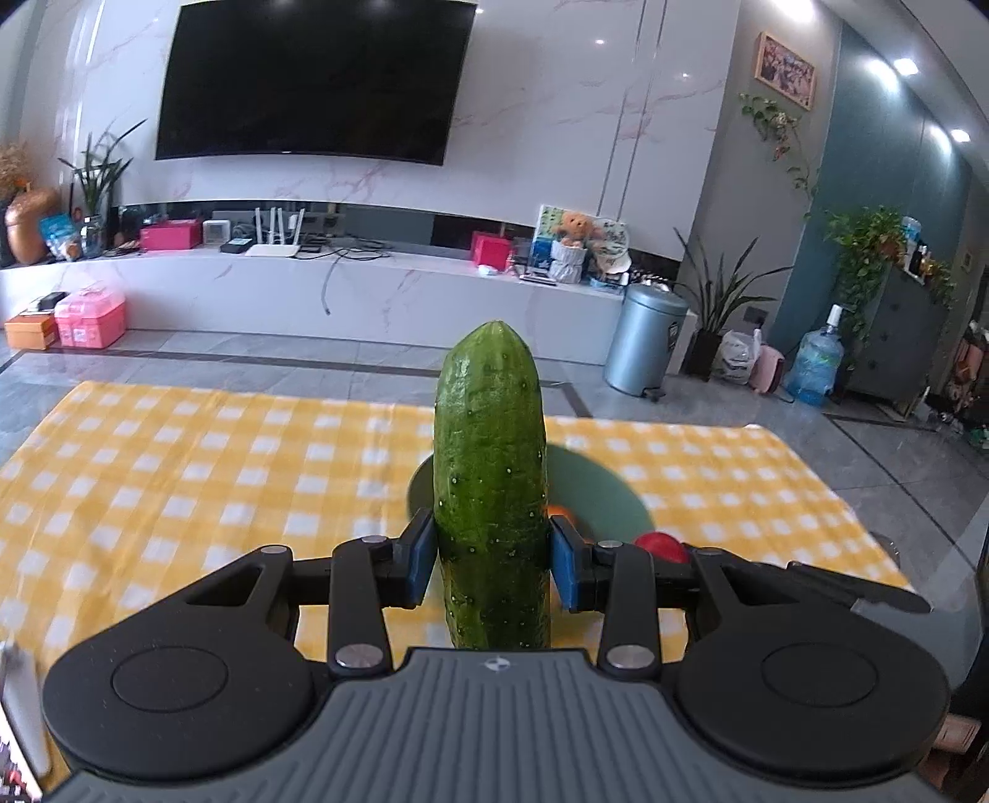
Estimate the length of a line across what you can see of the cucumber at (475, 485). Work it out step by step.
True size ~ 3.2 cm
Endpoints: (432, 487), (546, 484)
Size in the image = sqrt((546 - 432)**2 + (487 - 484)**2) = 114 px
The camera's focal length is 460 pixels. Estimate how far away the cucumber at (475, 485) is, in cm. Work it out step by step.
Depth = focal length * true size / size in the image = 460 * 3.2 / 114 = 12.9 cm
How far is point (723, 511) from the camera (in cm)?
50.6
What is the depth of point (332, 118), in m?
1.363
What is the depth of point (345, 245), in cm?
168.0
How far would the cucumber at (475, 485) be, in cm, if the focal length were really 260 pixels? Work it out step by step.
Depth = focal length * true size / size in the image = 260 * 3.2 / 114 = 7.3 cm
